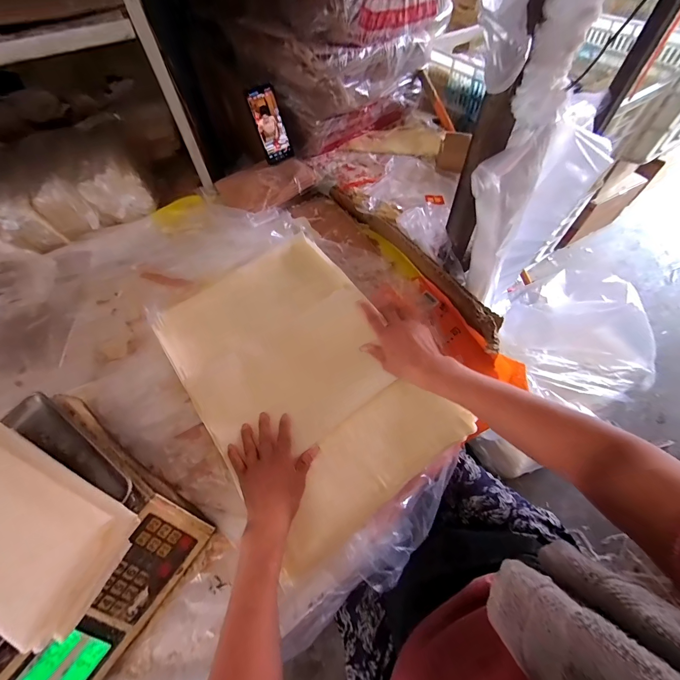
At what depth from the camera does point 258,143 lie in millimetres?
811

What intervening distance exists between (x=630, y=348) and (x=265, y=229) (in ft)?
3.24

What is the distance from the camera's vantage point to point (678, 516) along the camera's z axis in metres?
0.23

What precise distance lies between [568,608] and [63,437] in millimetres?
569

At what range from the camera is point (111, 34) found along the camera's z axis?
1.796 feet

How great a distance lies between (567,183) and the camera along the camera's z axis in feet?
1.35

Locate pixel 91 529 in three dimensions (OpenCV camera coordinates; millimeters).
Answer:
(-248, 190, 315)

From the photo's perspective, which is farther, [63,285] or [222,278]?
[63,285]

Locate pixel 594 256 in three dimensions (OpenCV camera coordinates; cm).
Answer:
(111.8, -36.8, 138.4)

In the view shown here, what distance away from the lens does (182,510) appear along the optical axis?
16.23 inches

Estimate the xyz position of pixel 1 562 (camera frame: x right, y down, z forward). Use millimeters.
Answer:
(-320, 210, 298)

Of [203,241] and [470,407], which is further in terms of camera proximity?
[203,241]

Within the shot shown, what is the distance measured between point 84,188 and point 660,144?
169.0 centimetres

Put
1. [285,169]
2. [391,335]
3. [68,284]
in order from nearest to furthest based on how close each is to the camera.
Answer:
[391,335] < [68,284] < [285,169]

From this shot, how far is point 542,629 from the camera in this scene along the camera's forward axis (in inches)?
8.06

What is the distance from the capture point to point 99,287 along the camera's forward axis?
0.68 metres

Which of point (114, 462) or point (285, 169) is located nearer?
point (114, 462)

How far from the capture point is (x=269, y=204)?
0.75 m

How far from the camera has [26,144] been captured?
29.33 inches

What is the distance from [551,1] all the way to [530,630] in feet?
1.73

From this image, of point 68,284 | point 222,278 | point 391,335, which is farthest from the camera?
point 68,284

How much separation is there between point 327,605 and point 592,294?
0.95 metres

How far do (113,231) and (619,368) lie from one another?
1333mm
